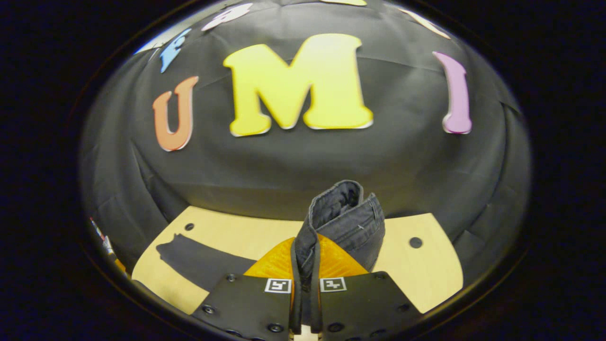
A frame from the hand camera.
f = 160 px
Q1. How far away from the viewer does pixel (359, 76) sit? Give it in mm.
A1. 269 millimetres

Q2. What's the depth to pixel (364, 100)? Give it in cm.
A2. 29.8 centimetres

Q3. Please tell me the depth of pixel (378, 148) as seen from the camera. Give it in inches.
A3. 14.0 inches

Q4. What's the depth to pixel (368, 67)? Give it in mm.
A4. 251 millimetres

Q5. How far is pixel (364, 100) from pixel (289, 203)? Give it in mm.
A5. 400 millimetres

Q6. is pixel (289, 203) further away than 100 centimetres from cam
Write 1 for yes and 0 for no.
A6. 0

